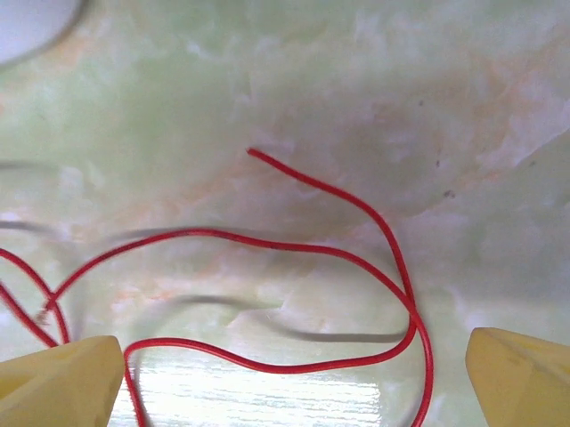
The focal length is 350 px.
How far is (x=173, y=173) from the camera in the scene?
16.3 centimetres

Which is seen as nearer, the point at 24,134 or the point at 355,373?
the point at 355,373

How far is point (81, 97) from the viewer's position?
0.169 meters

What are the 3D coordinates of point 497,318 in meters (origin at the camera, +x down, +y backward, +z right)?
(0.044, -0.146, 0.089)

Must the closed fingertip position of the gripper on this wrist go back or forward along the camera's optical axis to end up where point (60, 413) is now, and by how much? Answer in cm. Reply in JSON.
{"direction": "back", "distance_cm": 2.2}

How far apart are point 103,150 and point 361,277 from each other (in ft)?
0.446

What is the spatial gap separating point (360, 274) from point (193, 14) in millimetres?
145

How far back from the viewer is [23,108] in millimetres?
173

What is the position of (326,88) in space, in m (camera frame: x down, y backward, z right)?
(-0.057, -0.157, 0.018)

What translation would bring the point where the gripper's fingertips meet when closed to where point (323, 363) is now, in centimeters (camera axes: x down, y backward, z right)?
(3.0, -6.0, 1.4)

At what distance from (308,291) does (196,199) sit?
2.62 inches

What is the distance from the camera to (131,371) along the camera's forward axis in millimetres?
163

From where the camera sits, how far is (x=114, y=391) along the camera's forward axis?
9.1 centimetres

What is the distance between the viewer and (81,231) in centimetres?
16.8

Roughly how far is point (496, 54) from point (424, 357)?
5.33 inches

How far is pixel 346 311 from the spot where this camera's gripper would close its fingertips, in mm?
65

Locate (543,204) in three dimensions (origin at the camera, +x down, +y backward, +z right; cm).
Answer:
(-0.4, -14.6, 10.9)

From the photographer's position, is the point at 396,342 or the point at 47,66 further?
the point at 47,66

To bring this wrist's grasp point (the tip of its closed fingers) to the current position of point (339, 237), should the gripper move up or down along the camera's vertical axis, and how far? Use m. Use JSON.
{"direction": "up", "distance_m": 0.026}

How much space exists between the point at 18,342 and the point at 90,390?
0.412 ft

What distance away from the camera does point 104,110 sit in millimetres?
168

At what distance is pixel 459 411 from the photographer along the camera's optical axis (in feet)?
0.482

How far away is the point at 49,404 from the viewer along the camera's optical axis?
0.224 ft

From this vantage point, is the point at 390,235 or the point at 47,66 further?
the point at 47,66

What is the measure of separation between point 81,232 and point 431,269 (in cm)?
16.4
